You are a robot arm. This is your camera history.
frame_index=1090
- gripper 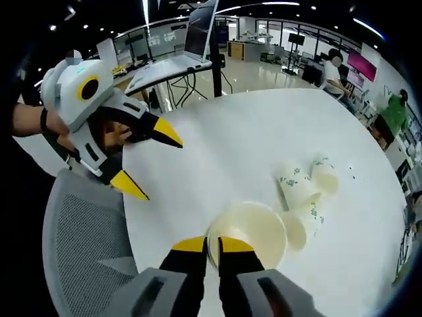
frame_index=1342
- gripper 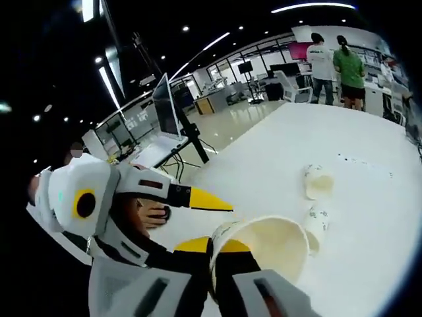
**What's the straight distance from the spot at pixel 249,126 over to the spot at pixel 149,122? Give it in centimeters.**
The real-world distance between the spot at pixel 249,126 and the spot at pixel 149,122 is approximately 465.7 cm.

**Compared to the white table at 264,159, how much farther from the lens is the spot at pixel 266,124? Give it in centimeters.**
The range offset of the spot at pixel 266,124 beyond the white table at 264,159 is 21.7 cm.

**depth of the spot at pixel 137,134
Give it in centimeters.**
Judging by eye, the spot at pixel 137,134 is 535.0 cm from the camera.

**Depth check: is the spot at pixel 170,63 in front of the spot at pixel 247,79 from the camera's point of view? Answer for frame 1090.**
yep

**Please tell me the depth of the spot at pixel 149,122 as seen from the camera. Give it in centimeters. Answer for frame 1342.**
The spot at pixel 149,122 is at a depth of 542.3 cm.

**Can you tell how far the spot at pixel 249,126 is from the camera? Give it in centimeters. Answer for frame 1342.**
From the lens, the spot at pixel 249,126 is about 257.8 cm away.

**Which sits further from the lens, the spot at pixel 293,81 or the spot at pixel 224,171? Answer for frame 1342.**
Of the spot at pixel 224,171 and the spot at pixel 293,81, the one with the larger depth is the spot at pixel 293,81.

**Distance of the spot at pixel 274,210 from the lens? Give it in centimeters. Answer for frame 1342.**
In camera coordinates, the spot at pixel 274,210 has a depth of 30.0 cm.

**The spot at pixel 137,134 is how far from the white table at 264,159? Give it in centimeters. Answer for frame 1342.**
The 3D distance between the white table at 264,159 and the spot at pixel 137,134 comes to 614.5 cm.

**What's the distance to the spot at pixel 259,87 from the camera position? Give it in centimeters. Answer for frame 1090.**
Looking through the camera, the spot at pixel 259,87 is about 196.7 cm away.

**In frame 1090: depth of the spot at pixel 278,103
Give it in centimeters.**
The image puts the spot at pixel 278,103 at a depth of 45.7 cm.

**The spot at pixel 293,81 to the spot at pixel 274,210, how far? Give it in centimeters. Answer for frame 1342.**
Taking depth into account, the spot at pixel 293,81 and the spot at pixel 274,210 are 393.4 cm apart.

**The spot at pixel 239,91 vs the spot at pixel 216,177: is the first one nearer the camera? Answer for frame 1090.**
nope

